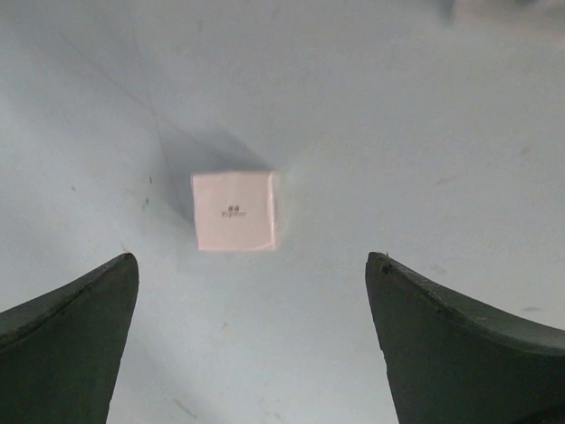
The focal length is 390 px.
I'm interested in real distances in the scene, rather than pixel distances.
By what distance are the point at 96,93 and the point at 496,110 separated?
1.045 feet

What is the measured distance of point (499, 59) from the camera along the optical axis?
291 mm

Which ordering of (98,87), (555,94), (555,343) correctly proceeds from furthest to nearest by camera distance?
(98,87) → (555,94) → (555,343)

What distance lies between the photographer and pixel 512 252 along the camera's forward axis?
0.296 meters

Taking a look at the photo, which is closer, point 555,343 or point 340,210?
point 555,343

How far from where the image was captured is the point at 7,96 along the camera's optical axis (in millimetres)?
334

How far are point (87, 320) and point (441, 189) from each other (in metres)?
0.266

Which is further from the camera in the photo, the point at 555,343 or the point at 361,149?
the point at 361,149

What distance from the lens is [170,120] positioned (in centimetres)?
31.9

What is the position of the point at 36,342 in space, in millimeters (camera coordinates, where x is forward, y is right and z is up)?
(77, -51, -27)

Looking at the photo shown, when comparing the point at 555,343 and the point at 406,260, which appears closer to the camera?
the point at 555,343

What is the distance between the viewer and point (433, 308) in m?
0.095

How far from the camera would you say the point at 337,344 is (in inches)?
12.34

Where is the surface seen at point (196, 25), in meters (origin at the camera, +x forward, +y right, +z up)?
(0.312, -0.070, 0.152)

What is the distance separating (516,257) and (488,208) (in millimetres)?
41

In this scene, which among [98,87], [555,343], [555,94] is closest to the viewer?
[555,343]

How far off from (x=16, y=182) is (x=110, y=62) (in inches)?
5.48

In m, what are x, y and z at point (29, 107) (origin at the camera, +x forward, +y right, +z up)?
(0.332, -0.227, 0.094)

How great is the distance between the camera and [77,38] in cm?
32.4

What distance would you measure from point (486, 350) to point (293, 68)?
0.272 meters

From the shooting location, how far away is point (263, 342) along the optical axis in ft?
1.049

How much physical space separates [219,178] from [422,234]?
0.158 m

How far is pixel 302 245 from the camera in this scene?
31.2 cm
